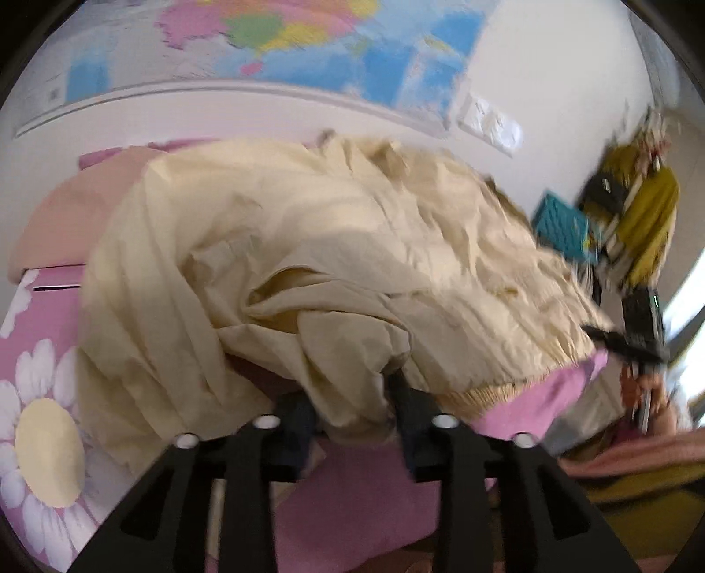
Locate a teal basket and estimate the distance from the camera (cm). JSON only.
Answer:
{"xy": [562, 225], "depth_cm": 75.4}

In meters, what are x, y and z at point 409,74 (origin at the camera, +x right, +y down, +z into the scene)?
(0.110, -0.438, 0.387)

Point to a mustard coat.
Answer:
[648,221]

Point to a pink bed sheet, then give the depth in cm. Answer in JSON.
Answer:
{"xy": [353, 494], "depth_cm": 13.5}

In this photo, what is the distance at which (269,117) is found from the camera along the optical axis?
375mm

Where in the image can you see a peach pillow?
(75,216)

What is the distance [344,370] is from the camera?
4.22 inches

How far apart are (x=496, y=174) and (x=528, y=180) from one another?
0.19 metres

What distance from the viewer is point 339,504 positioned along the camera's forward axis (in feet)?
0.42

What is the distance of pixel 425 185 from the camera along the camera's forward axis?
1.392 ft

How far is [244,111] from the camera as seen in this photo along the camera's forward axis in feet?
1.15

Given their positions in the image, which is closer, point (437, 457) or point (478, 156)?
point (437, 457)

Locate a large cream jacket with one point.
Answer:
(353,247)

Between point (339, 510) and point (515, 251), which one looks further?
point (515, 251)

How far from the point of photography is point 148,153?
0.963 feet

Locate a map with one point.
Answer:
[265, 44]

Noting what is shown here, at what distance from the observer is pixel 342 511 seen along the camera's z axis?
0.410 ft

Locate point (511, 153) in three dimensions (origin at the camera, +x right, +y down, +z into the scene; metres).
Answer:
(0.467, -0.428, 0.613)

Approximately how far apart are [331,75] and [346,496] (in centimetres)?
55.8

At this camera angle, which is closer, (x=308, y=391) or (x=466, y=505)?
(x=466, y=505)

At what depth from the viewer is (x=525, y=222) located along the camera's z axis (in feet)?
1.69

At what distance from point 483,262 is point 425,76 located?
0.41 m

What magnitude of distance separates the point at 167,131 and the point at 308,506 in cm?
53.6
